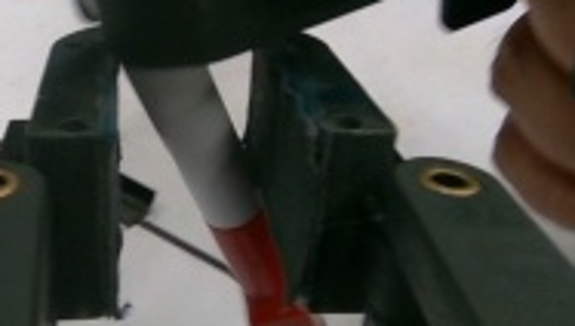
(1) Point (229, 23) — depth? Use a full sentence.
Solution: Measured from the camera, point (229, 23) is 71 mm away.
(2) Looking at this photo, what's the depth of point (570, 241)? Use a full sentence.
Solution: The range from the camera to point (570, 241) is 299 mm.
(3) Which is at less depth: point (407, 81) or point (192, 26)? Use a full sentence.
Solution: Comparing how far point (407, 81) and point (192, 26) are from the camera, the nearer is point (192, 26).
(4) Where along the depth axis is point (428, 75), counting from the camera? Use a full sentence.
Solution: The z-distance from the camera to point (428, 75) is 364 mm.
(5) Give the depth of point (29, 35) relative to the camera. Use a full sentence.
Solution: Point (29, 35) appears at a camera distance of 285 mm.
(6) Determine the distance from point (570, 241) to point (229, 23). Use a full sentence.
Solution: Point (229, 23) lies at a distance from point (570, 241) of about 261 mm.
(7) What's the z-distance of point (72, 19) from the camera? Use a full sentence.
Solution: Measured from the camera, point (72, 19) is 303 mm away.
